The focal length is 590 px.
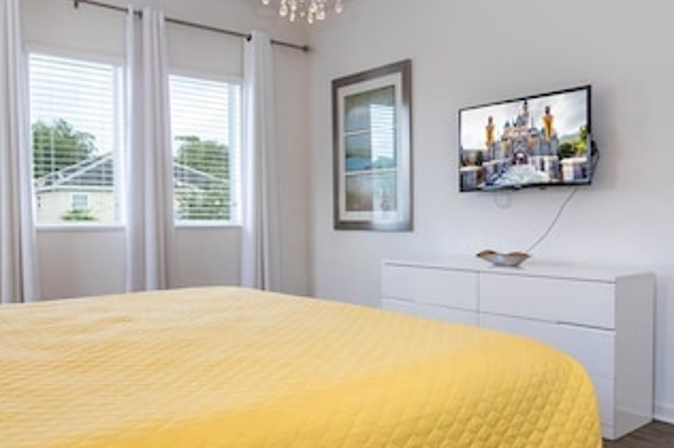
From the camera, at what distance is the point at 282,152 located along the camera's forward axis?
5108mm

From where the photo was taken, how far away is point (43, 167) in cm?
400

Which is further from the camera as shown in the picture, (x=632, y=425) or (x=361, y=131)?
(x=361, y=131)

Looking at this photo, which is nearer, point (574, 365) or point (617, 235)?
point (574, 365)

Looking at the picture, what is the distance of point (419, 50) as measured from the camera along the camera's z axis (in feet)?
14.1

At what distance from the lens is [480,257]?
3.63 meters

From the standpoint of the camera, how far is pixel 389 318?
77.5 inches

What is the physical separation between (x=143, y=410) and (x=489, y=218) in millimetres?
3117

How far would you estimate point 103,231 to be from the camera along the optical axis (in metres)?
4.21

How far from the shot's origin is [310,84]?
5275 millimetres

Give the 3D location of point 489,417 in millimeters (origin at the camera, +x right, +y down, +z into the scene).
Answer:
(353, 444, 1312)

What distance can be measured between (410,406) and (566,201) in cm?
258

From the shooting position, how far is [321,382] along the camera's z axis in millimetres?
1219

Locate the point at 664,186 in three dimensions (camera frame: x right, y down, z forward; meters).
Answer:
(1.73, -0.19, 2.97)

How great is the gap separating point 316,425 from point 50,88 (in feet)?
12.1

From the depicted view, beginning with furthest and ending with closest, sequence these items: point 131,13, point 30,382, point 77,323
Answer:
point 131,13 > point 77,323 > point 30,382

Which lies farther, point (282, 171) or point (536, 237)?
point (282, 171)

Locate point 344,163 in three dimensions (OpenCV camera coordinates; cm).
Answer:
(8, -50, 492)

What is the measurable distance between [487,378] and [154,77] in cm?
362

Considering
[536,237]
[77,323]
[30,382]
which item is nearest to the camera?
[30,382]

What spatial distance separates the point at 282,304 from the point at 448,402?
3.66 ft

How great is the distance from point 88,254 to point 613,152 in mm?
3424

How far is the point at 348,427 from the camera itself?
1.10m
